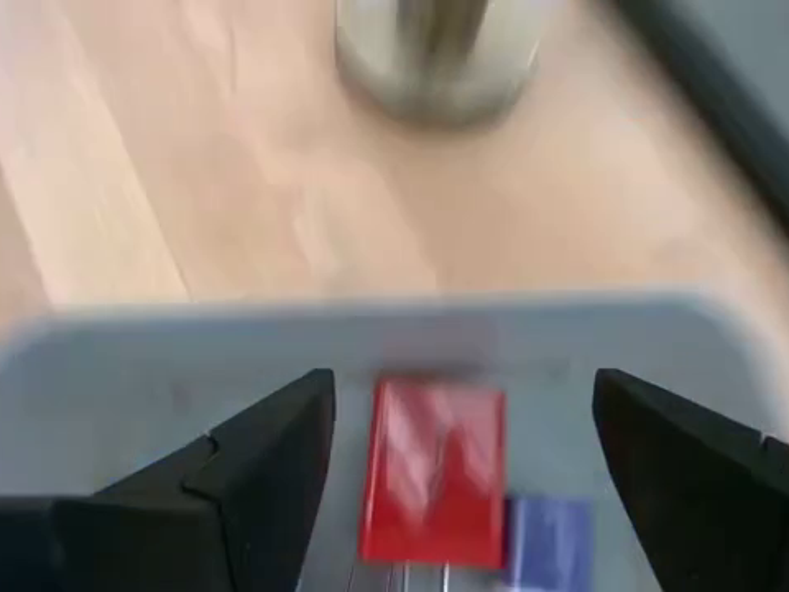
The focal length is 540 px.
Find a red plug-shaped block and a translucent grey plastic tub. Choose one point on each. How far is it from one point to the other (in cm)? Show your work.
Red plug-shaped block: at (433, 504), depth: about 15.2 cm
Translucent grey plastic tub: at (97, 392), depth: about 19.1 cm
Gap across the image: about 12.2 cm
Depth gap = 19.1 - 15.2 = 3.9 cm
Distance = sqrt(gap across the image^2 + depth gap^2) = sqrt(12.2^2 + 3.9^2) = 12.8 cm
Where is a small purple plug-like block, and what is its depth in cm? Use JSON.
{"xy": [549, 523], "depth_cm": 17.0}
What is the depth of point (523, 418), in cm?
20.9
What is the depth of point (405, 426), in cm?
15.8
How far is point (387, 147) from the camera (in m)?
0.243
